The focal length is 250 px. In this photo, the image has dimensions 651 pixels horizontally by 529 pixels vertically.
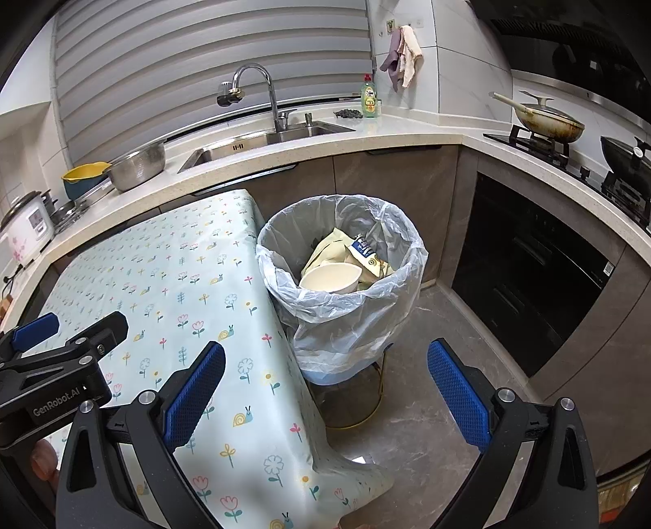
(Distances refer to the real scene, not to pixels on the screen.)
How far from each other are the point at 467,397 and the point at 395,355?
3.235 ft

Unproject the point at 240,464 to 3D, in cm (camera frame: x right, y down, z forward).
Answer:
(-6.8, 14.9, 14.6)

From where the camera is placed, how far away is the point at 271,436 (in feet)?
0.54

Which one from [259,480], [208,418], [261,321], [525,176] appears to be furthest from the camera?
[525,176]

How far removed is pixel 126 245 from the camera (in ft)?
1.50

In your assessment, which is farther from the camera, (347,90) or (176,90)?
(347,90)

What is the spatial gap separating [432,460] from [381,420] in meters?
0.25

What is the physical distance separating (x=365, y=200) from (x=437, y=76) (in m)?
0.75

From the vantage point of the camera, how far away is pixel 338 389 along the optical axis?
35.82 inches

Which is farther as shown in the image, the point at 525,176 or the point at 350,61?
the point at 350,61

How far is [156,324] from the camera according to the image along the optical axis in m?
0.27

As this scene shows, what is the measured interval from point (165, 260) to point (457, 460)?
1.02 meters

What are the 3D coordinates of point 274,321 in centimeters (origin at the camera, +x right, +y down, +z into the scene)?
(-5.8, 5.3, 27.0)

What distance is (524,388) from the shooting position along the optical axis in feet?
2.35

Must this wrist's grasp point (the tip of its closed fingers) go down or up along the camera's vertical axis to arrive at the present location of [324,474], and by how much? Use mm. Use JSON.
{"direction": "down", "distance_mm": 128}

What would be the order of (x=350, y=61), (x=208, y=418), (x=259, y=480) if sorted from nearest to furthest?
(x=259, y=480) → (x=208, y=418) → (x=350, y=61)

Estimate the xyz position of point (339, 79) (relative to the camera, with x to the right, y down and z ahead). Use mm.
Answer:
(61, -969, 991)

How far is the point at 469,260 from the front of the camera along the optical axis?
36.91 inches

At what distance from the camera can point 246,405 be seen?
18.7 centimetres

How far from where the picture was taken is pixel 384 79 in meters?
0.96

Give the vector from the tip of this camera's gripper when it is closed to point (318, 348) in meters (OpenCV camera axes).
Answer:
(-0.013, 0.063, 0.198)

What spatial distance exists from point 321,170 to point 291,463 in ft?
2.20

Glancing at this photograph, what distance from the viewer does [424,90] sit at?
2.535ft

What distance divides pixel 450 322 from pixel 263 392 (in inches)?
42.41

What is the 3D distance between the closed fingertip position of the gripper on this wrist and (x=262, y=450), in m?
0.12

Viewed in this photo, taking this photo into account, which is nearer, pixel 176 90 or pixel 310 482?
pixel 310 482

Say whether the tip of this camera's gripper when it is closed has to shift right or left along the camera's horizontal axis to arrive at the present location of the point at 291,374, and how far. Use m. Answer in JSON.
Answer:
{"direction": "left", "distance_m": 0.036}
